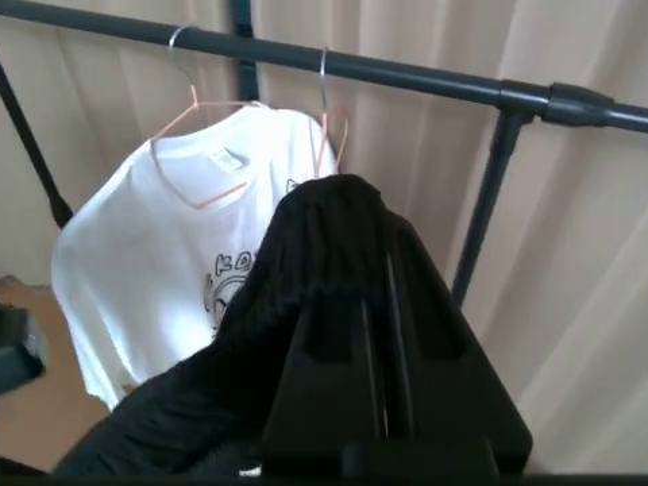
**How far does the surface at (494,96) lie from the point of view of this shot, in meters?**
0.373m.

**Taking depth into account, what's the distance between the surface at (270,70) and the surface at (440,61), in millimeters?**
248mm.

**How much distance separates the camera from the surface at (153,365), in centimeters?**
63.1cm.

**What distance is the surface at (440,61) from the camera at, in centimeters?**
61.5cm.

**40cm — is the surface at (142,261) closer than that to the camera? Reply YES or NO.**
NO.

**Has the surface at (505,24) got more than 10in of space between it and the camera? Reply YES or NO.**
YES.

